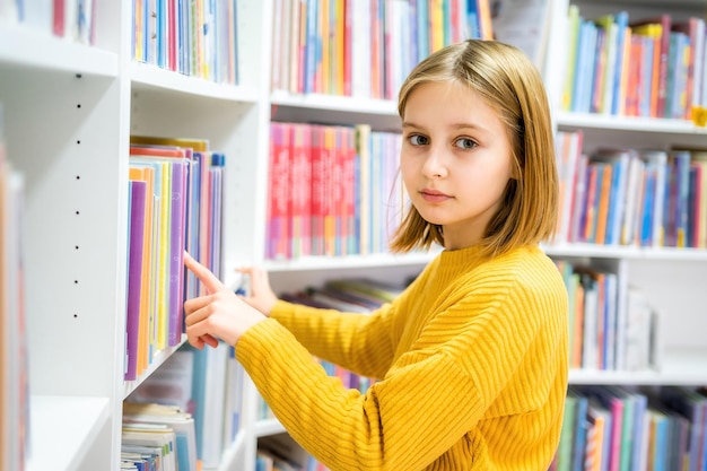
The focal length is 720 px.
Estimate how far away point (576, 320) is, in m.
1.91
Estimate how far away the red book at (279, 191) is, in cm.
157.2
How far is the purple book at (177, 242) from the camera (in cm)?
101.0
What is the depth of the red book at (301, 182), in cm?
160.3
